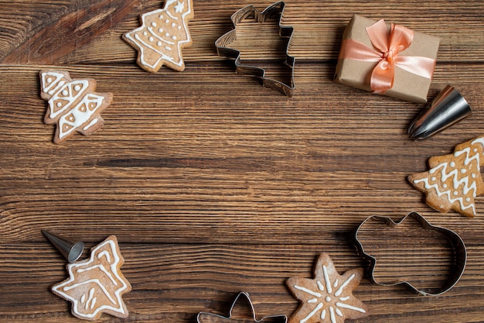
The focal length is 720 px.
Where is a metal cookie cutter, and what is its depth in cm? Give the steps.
Location: (427, 226)
Edges: (356, 233), (465, 267)
Apparent size = sqrt((465 - 356)^2 + (267 - 233)^2) = 114 px
True size ≈ 8.5 cm
Distance = focal length * true size / apparent size = 720 * 8.5 / 114 = 53.7 cm
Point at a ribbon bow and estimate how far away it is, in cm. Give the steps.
Location: (387, 55)
Edges: (342, 42), (434, 68)
Apparent size = sqrt((434 - 342)^2 + (68 - 42)^2) = 96 px
True size ≈ 7.1 cm
Distance = focal length * true size / apparent size = 720 * 7.1 / 96 = 53.2 cm
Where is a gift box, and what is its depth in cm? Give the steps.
Location: (386, 59)
Edges: (341, 46), (433, 72)
Apparent size = sqrt((433 - 341)^2 + (72 - 46)^2) = 96 px
True size ≈ 7.2 cm
Distance = focal length * true size / apparent size = 720 * 7.2 / 96 = 54.0 cm
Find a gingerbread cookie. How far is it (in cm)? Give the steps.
Location: (97, 283)
Edges: (80, 317), (115, 237)
Apparent size = sqrt((115 - 80)^2 + (317 - 237)^2) = 87 px
True size ≈ 6.5 cm
Distance = focal length * true size / apparent size = 720 * 6.5 / 87 = 53.8 cm
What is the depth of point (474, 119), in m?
0.56
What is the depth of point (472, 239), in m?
0.55
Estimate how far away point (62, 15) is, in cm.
57.2
